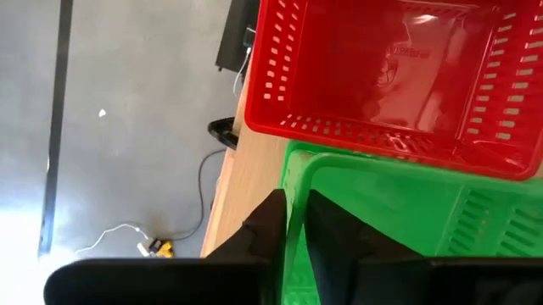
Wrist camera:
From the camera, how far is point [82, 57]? 1.4 meters
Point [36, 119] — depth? 1.5 meters
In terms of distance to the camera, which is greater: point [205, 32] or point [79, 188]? point [79, 188]
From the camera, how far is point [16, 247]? 1.8 meters
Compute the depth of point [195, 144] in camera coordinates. 1.3 meters
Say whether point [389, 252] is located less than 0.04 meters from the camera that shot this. nope
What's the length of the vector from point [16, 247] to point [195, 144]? 1.5 meters
